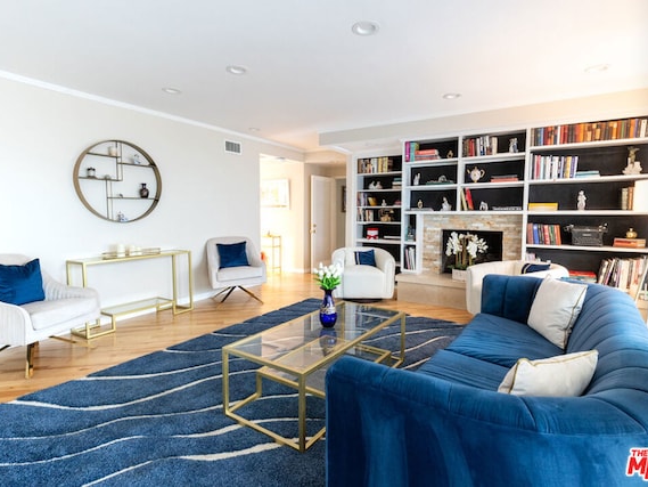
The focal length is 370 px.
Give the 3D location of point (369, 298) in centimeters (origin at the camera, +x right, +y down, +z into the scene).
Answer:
(59, 71, 478)

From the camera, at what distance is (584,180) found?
4.04 meters

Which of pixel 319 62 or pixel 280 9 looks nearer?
pixel 280 9

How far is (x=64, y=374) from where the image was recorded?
2679 millimetres

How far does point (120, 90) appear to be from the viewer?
3542mm

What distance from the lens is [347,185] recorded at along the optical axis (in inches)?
231

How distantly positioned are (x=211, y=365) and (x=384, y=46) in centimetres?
269

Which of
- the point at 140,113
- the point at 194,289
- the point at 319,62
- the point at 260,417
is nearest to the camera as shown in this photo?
the point at 260,417

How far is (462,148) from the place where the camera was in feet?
15.4

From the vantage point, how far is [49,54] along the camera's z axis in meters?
2.72

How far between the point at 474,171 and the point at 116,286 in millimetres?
4520

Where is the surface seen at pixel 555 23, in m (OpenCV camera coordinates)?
(1.45, -1.38, 2.33)

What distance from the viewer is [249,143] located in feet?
18.4

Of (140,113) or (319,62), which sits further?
(140,113)

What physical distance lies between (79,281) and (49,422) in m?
2.03

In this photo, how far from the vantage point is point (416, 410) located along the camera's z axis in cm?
103

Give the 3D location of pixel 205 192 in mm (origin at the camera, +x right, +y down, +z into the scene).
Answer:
(-1625, -701, 4987)

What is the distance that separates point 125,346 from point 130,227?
1.50m

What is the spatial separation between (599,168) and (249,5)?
13.3ft

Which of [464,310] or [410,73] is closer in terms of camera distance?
[410,73]

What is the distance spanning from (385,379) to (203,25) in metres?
2.37

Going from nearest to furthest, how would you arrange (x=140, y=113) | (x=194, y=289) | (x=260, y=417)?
(x=260, y=417) → (x=140, y=113) → (x=194, y=289)

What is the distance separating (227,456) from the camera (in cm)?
177
